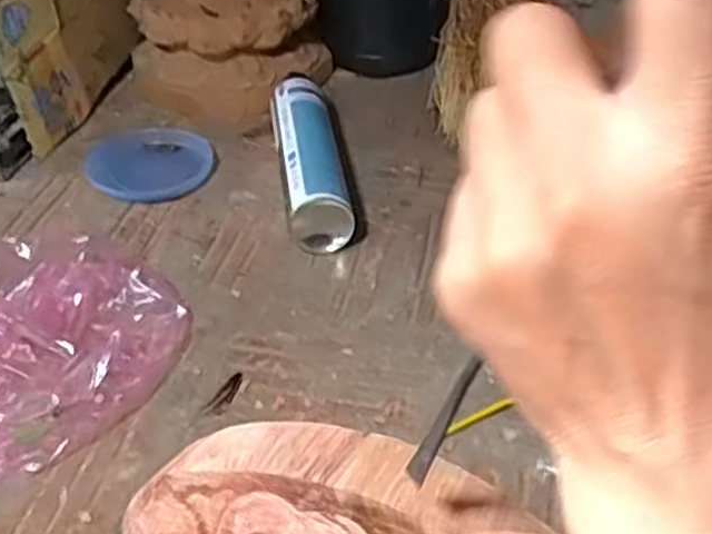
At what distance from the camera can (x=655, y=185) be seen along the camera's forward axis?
14.7 cm

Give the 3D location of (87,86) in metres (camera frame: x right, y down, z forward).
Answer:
(-0.331, -0.223, 0.999)

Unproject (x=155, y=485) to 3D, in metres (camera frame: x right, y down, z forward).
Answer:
(-0.083, 0.091, 0.338)

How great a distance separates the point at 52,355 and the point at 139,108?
43.9 cm

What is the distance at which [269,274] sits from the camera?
77.6 centimetres

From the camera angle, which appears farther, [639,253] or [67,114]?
[67,114]

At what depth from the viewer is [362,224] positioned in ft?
2.697

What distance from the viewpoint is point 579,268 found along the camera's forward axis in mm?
157

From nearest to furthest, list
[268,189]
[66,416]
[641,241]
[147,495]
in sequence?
1. [641,241]
2. [147,495]
3. [66,416]
4. [268,189]

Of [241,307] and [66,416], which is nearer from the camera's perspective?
[66,416]

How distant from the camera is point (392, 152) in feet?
3.078

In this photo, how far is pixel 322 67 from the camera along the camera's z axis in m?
1.053

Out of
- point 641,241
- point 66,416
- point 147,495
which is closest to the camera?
point 641,241

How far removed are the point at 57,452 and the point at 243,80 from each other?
0.545 meters

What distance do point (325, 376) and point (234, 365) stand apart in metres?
0.079

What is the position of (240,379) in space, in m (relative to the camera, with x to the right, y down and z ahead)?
(-0.095, 0.093, 0.670)

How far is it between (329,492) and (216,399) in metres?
0.391

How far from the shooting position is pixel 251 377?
0.674m

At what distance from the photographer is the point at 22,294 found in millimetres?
688

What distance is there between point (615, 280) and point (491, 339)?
34 millimetres

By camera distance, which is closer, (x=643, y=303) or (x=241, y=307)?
(x=643, y=303)

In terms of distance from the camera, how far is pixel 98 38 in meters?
1.019

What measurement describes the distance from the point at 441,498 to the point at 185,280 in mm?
533
